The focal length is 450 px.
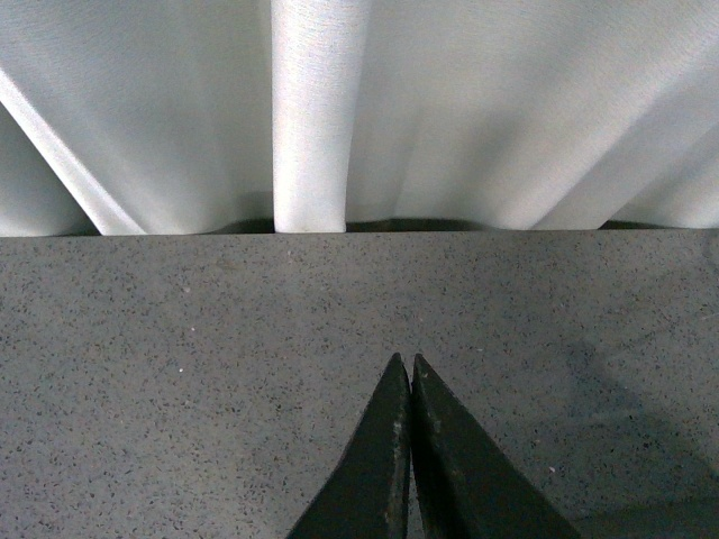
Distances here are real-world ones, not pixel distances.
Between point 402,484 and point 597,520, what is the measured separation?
29.2cm

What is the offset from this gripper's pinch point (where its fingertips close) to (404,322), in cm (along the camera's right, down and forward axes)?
(2.5, 1.3, 23.1)

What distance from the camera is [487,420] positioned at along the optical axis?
306 mm

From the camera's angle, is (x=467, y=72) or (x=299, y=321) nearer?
(x=467, y=72)

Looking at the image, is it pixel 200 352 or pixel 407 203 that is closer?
pixel 200 352

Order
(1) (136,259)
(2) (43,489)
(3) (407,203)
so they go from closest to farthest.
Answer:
(2) (43,489) < (1) (136,259) < (3) (407,203)

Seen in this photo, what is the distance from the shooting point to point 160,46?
21.2cm

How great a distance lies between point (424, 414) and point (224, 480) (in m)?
0.23

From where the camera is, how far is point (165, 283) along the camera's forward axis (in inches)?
12.72

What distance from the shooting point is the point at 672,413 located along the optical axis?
1.066ft

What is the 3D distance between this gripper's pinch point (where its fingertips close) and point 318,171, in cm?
18.9

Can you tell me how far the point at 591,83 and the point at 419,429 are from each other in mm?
271

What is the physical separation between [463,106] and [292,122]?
0.408 ft

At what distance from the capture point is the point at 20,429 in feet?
0.89

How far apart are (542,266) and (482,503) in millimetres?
341

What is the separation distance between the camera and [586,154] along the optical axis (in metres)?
0.30

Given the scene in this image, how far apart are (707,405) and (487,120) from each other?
0.27 metres

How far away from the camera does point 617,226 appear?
42.0cm

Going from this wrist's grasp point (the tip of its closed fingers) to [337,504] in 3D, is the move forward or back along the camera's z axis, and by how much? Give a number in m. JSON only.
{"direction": "back", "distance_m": 0.042}

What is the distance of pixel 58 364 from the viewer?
0.29 metres

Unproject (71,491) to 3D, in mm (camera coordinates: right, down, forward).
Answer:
(-168, 125, 258)

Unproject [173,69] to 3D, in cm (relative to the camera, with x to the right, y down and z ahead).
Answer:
(-9.5, -10.6, 22.7)

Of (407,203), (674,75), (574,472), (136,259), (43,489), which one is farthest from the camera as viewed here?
(407,203)

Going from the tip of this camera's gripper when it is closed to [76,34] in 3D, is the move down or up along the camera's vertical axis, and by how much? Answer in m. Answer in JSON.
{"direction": "up", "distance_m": 0.119}

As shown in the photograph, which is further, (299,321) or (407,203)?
(407,203)

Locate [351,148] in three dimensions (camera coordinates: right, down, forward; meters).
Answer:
(-0.005, -0.073, 0.259)

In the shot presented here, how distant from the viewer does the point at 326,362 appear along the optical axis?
0.31 metres
